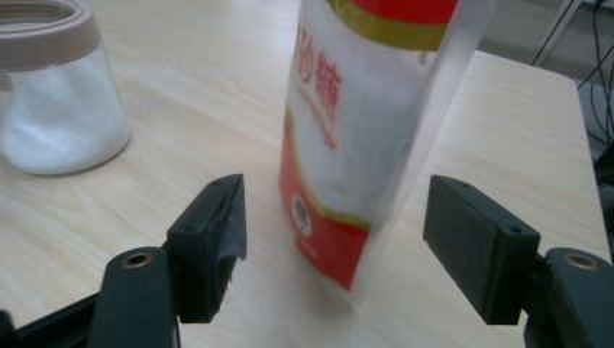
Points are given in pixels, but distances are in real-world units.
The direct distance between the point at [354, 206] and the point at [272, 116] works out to 0.188 metres.
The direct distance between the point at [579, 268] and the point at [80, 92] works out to 0.241 metres.
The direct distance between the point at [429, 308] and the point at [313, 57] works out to 0.144 metres.
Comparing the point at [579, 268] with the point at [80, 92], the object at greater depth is the point at [80, 92].
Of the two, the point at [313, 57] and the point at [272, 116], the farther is the point at [272, 116].
